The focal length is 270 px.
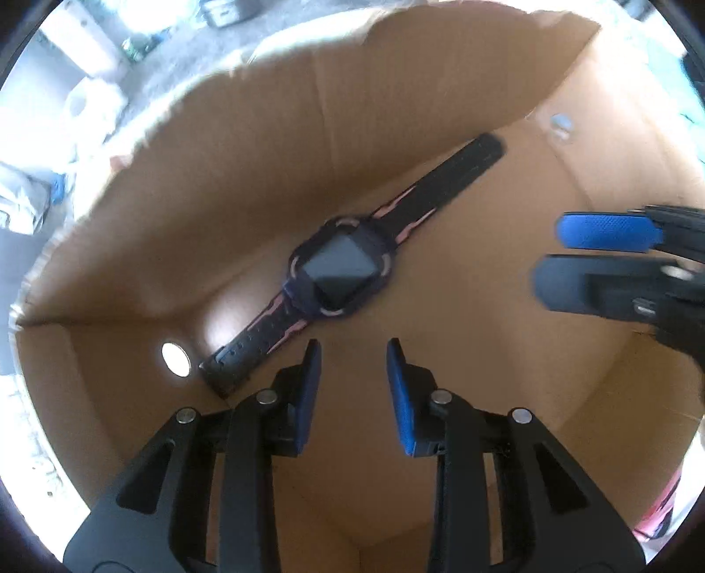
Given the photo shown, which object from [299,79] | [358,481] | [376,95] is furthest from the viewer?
[358,481]

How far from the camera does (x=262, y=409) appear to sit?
0.255ft

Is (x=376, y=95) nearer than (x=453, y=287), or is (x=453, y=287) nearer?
(x=376, y=95)

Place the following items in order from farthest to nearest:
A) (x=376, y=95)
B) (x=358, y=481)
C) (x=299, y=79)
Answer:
(x=358, y=481), (x=376, y=95), (x=299, y=79)

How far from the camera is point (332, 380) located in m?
0.17

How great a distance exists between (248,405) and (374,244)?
0.11 meters

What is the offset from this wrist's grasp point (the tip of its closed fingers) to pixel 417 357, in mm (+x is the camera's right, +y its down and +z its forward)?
(43, 11, 36)

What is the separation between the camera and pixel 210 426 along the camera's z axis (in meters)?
0.07

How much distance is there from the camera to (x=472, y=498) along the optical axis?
0.144 feet

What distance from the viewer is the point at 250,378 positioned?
16.6 cm

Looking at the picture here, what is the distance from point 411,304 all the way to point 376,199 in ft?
0.26

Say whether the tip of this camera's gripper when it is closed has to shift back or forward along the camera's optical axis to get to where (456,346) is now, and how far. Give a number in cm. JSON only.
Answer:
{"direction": "forward", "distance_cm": 3.6}

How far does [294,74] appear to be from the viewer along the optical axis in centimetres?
8.3

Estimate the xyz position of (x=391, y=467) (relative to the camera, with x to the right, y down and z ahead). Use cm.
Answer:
(2.8, 12.5, 15.6)

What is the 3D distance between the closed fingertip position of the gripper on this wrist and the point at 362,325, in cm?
4.2

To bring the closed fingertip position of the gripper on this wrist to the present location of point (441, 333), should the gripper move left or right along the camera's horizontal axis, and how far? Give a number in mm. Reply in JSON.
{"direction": "right", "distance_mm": 59}

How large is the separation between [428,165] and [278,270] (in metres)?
0.14

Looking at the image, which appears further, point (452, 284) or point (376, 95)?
point (452, 284)

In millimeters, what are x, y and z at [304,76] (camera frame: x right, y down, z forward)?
(-19, -88, 87)

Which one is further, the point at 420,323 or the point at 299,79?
the point at 420,323

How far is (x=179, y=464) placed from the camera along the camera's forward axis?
5.2 cm

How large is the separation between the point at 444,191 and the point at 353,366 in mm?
132

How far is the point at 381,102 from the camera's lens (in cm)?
12.2

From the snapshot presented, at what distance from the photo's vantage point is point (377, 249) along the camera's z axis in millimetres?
159

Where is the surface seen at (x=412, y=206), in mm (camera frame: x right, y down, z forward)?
(41, -54, 171)

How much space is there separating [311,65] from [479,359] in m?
0.19

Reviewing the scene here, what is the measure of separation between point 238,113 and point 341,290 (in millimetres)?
111
